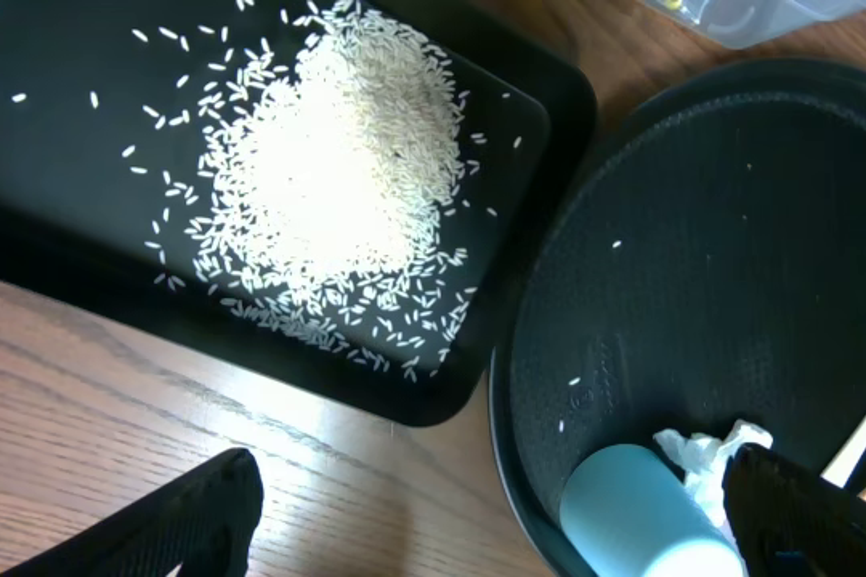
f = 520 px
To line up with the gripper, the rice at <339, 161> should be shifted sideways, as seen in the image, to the right.
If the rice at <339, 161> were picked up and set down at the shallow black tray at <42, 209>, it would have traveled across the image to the left.
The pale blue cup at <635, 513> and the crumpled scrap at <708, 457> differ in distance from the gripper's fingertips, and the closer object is the pale blue cup.
